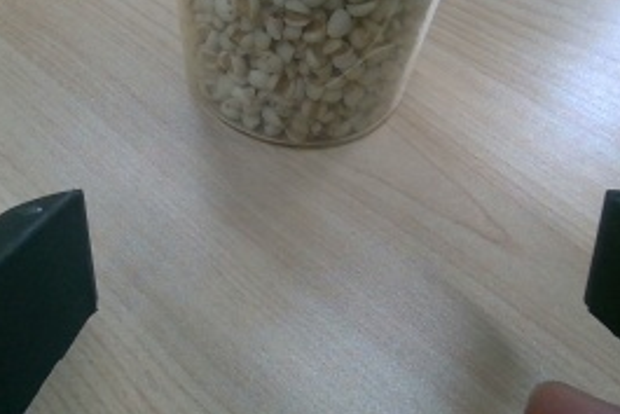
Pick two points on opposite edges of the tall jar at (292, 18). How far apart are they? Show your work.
Physical size ≈ 6.2 cm
Endpoints: (181, 18), (429, 18)
Apparent size = 429 − 181 = 248 px
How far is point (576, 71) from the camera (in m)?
0.176
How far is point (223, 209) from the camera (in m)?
0.134
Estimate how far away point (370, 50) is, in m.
0.120
